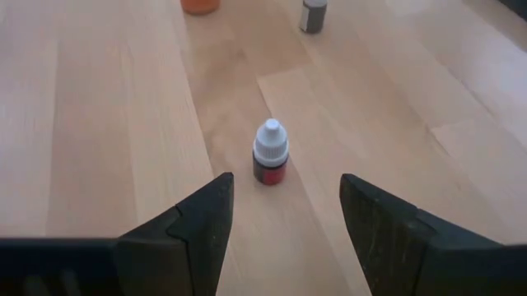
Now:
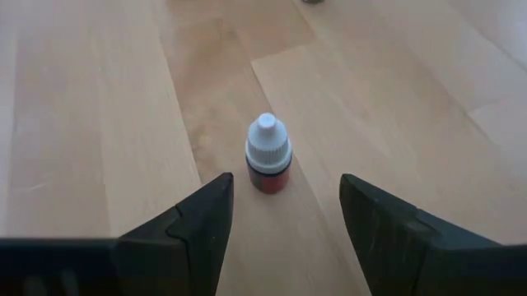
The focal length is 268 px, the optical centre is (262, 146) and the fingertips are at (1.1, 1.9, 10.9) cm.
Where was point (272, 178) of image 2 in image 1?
[272, 171]
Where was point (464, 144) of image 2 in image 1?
[425, 154]
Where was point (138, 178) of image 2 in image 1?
[160, 170]
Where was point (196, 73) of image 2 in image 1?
[211, 85]
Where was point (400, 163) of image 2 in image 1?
[374, 165]
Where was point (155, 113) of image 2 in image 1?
[175, 117]
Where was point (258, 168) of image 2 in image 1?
[263, 162]
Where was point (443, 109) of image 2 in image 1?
[411, 126]
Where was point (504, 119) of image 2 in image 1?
[458, 136]
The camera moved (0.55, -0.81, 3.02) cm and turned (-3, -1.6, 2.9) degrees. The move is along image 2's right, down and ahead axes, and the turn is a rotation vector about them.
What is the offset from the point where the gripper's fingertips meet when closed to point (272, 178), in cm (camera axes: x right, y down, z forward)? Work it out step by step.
In image 1: (272, 171)
Lens distortion: small
With the camera's turn undone = (272, 171) rotated by (3, 1.6, -2.9) degrees = (280, 156)
Shift in y = 156 - 178 = -22 px
Pixels from centre = 156 - 146 = 10 px
Depth = (focal length * move down - pixels from centre * move ahead) / shift = (268 * (-0.81) - 10 * 3.02) / (-22) = (-217.08 - 30.2) / (-22) = -247.28 / (-22) = 11.2 cm
Right of the camera = (x - centre x) * depth / focal length = (272 - 262) * 11.2 / 268 = 0.4 cm
Down from the camera = (y - centre y) * depth / focal length = (178 - 146) * 11.2 / 268 = 1.3 cm
Offset = (right, down, depth) - fingertips = (0.4, 1.3, 11.2) - (1.1, 1.9, 10.9) = (-0.7, -0.6, 0.3) cm
Between the fingers? yes
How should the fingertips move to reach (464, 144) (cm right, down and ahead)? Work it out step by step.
In image 1: (425, 154)
Lens distortion: small
With the camera's turn undone = (425, 154) rotated by (3, 1.6, -2.9) degrees = (435, 131)
Shift in x = 435 - 464 = -29 px
Pixels from centre = 435 - 262 = 173 px
Depth = (focal length * move right - pixels from centre * move ahead) / shift = (268 * 0.55 - 173 * 3.02) / (-29) = (147.4 - 522.46) / (-29) = -375.06 / (-29) = 12.9 cm
Right of the camera = (x - centre x) * depth / focal length = (464 - 262) * 12.9 / 268 = 9.7 cm
Down from the camera = (y - centre y) * depth / focal length = (144 - 146) * 12.9 / 268 = -0.1 cm
Offset = (right, down, depth) - fingertips = (9.7, -0.1, 12.9) - (1.1, 1.9, 10.9) = (8.6, -2.0, 2.0) cm
Between the fingers? no
